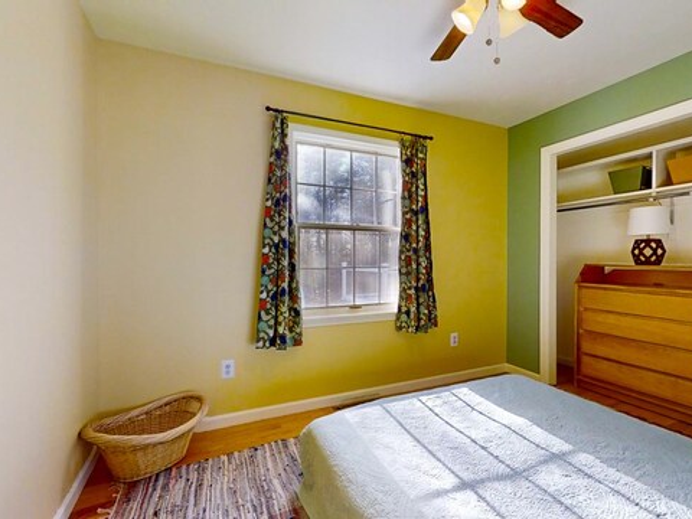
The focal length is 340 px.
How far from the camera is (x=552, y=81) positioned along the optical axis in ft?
8.04

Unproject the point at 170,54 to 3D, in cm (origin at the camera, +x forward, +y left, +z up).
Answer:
(221, 109, 129)

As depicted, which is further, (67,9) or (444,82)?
(444,82)

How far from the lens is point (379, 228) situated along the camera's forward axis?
9.26 ft

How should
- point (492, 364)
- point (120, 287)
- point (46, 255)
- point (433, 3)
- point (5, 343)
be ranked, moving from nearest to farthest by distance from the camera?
point (5, 343) → point (46, 255) → point (433, 3) → point (120, 287) → point (492, 364)

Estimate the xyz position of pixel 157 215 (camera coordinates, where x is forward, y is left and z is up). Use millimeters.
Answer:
(2188, 1157, 272)

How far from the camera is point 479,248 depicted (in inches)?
127

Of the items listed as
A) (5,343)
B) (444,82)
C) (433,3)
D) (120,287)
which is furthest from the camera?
(444,82)

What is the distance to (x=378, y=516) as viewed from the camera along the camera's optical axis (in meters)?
0.94

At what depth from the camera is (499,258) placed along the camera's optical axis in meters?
3.33

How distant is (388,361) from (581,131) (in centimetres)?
244

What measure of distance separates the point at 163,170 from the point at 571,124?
10.2 feet

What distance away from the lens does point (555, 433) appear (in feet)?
4.33

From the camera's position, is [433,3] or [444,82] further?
[444,82]

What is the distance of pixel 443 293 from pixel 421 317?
16.1 inches

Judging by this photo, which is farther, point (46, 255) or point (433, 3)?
point (433, 3)

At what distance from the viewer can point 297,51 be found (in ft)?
7.10

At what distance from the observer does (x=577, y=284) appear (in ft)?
9.45

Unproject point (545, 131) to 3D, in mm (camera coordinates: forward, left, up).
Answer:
(2970, -1791, 1137)

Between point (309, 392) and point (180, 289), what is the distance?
1.17 meters

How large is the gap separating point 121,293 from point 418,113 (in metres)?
2.58

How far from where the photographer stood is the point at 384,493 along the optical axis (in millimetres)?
1013

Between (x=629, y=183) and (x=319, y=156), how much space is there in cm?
253
